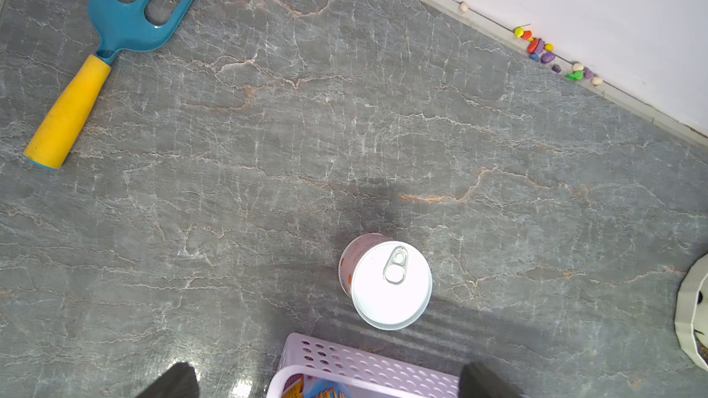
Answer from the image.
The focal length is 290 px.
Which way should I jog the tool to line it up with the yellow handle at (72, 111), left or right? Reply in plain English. I'd say left.
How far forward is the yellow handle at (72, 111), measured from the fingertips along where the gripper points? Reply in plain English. Looks like 202 millimetres.
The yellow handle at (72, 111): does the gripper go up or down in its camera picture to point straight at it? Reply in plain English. Up, in its own frame.
